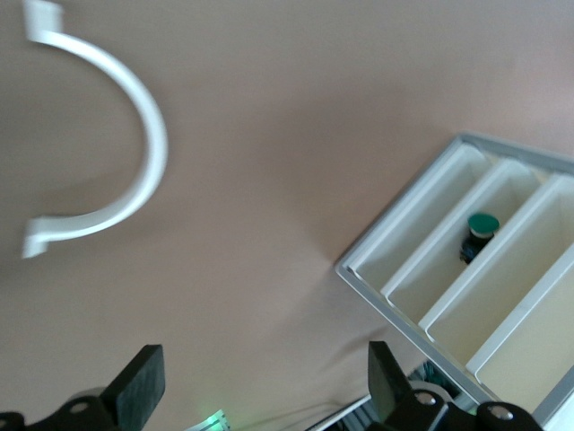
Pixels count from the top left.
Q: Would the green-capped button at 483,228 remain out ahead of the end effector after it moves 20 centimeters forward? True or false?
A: True
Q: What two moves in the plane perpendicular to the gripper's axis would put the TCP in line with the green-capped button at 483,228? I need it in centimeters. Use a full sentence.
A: Lining the jaws up with the green-capped button at 483,228 requires a translation of 26.9 centimeters to the right and 2.4 centimeters up.
